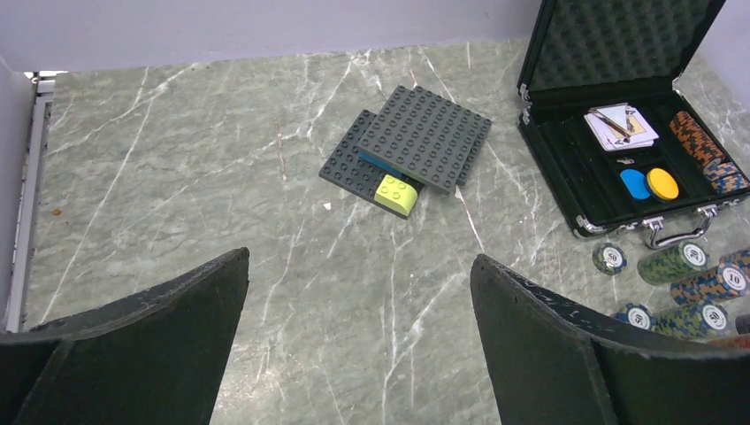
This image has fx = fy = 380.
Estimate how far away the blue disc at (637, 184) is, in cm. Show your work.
Physical span ≈ 4.9 cm
Edge pixels: (628, 169), (646, 199)
Span in the image = sqrt((646 - 628)^2 + (199 - 169)^2) = 35 px
Depth = focal length * physical span / span in the image = 380 * 4.9 / 35 = 53.2 cm
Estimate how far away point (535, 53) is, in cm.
52.8
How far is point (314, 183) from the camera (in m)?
0.497
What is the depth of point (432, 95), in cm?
56.8
